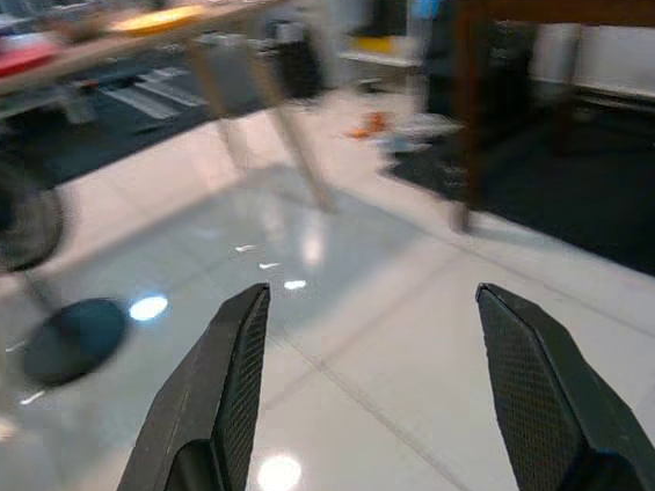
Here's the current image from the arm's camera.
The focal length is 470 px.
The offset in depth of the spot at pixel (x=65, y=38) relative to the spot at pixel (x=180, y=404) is one thousand sixteen millimetres.
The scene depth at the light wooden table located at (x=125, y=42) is nine hundred ninety millimetres.
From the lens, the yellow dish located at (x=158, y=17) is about one thousand sixty-six millimetres away.
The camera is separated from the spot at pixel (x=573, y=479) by seventy millimetres.
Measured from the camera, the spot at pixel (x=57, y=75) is nine hundred thirty-one millimetres away.
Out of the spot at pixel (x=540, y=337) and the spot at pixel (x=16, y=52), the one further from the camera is the spot at pixel (x=16, y=52).
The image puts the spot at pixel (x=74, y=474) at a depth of nine hundred fifty millimetres.
